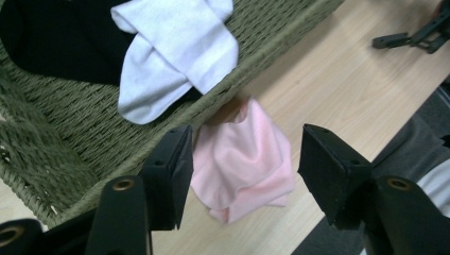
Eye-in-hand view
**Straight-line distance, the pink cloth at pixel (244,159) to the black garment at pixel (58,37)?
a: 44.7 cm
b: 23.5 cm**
b

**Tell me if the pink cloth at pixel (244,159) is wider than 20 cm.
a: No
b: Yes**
a

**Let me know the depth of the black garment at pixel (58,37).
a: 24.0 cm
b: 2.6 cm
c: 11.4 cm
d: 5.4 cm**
a

